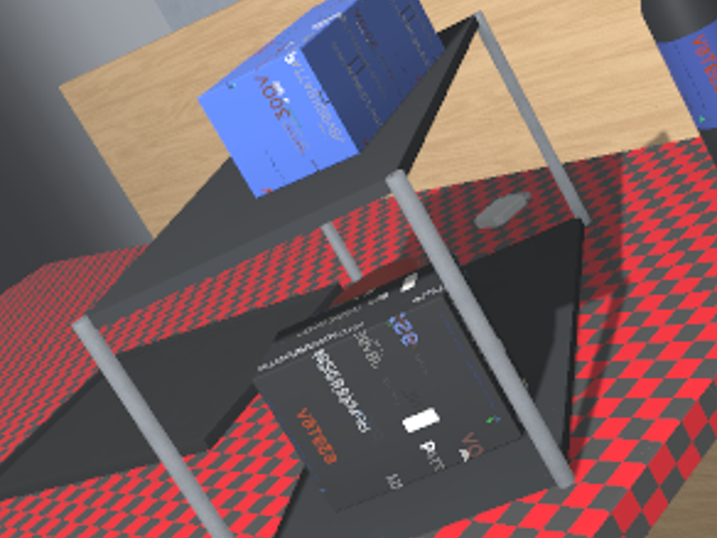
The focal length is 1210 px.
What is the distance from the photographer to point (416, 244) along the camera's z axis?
116.1 centimetres

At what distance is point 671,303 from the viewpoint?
76.9 cm

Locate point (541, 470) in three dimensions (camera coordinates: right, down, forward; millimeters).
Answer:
(100, 109, 661)

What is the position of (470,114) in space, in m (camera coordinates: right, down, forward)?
(0.141, -0.195, 1.509)

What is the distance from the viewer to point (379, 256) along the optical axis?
118.8 centimetres

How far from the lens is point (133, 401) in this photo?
2.239 feet

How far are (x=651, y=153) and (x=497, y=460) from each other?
1.439ft

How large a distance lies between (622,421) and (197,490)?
0.795 ft

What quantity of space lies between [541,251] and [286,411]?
30.6 centimetres

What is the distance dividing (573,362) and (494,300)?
150mm

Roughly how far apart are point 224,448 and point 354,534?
26.8cm

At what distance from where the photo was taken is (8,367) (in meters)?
1.599

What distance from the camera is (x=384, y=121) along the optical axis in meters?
0.722

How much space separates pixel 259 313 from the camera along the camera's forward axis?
120.3 cm

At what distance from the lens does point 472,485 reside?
687 mm

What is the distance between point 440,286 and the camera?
0.690 meters

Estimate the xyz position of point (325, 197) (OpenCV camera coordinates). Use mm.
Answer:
(-17, -37, 631)
